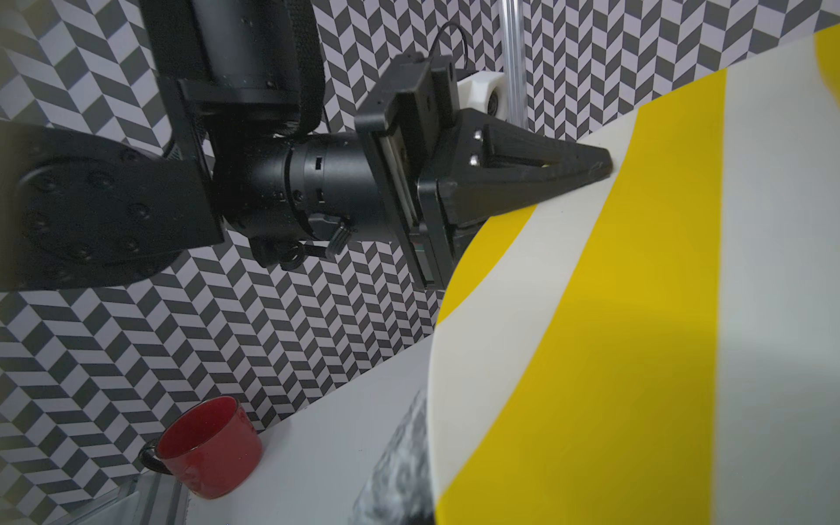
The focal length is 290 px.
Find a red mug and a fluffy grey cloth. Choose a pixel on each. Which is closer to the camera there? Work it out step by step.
Red mug: pixel (208, 449), depth ≈ 35.2 cm
Fluffy grey cloth: pixel (395, 500), depth ≈ 6.2 cm
Depths: 6.2 < 35.2
Closer to the camera: fluffy grey cloth
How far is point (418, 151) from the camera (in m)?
0.122
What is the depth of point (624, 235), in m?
0.091
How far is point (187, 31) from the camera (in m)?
0.132
